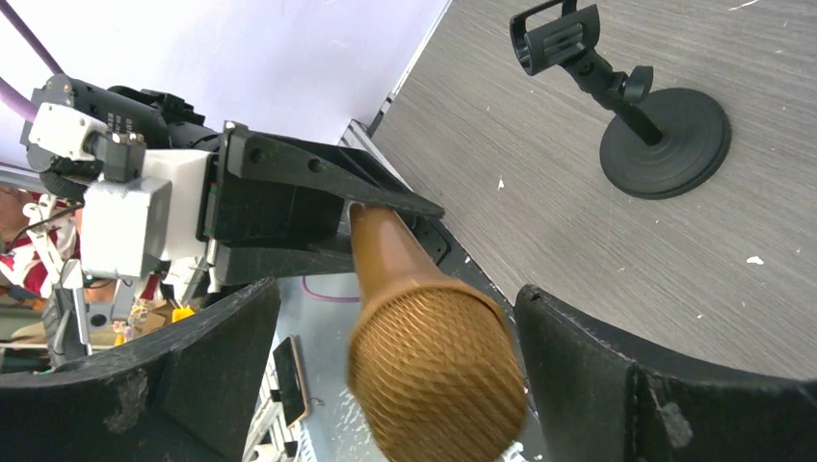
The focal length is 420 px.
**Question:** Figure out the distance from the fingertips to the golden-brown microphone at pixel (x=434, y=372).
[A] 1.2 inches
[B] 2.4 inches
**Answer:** B

